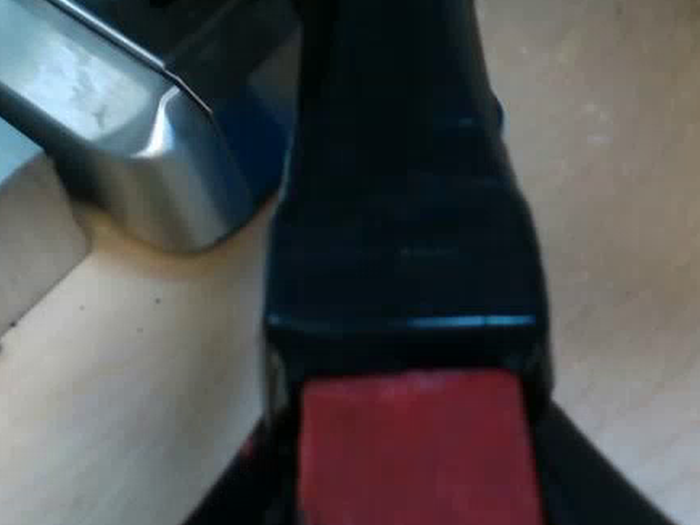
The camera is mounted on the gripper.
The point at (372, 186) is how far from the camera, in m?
Approx. 0.10 m.
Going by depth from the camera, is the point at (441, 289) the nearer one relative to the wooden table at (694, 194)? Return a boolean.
True
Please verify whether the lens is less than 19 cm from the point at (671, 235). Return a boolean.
False
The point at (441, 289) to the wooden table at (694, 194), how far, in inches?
Approx. 8 in.
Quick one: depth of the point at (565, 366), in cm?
Approx. 25 cm.
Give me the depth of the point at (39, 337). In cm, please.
Approx. 26 cm.
